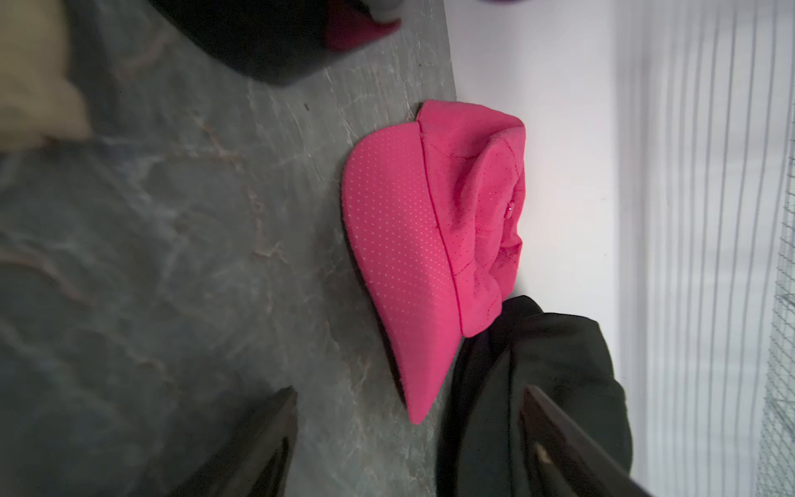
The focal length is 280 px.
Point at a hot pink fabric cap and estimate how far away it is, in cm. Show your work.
Position in the image: (434, 174)
Edge pixels: (430, 407), (434, 101)
Apparent size = √((434 − 430)² + (407 − 101)²) = 306 px
Real size ≈ 20.5 cm
Depth = focal length × real size / apparent size = 280 × 20.5 / 306 = 18.8 cm
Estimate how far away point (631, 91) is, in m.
0.298
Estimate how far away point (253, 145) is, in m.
0.095
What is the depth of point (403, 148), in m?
0.169
